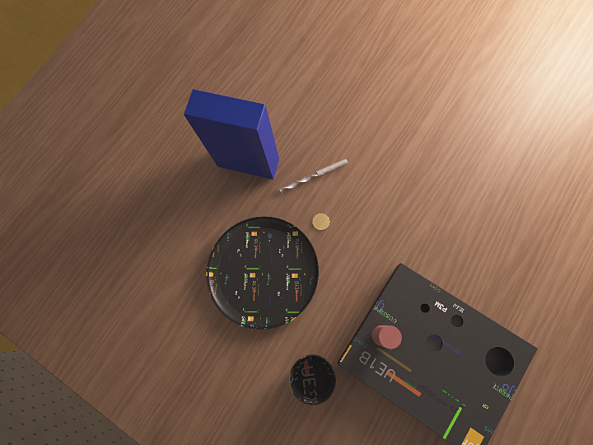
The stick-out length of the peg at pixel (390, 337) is 6.3 cm.
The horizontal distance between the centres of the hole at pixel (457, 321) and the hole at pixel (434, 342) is 3.9 cm.
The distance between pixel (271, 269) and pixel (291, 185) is 12.0 cm.
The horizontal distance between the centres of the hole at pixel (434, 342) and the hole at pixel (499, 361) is 7.6 cm.
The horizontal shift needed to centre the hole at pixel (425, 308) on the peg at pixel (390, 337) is 6.3 cm.
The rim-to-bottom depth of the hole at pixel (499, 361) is 2.3 cm.
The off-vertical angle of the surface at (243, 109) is 90 deg.
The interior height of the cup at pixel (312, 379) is 4.0 cm.
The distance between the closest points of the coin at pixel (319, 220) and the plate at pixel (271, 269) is 2.0 cm.
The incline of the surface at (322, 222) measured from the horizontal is 0 deg.
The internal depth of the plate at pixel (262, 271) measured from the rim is 1.0 cm.
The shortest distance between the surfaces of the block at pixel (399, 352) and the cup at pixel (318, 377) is 0.7 cm.
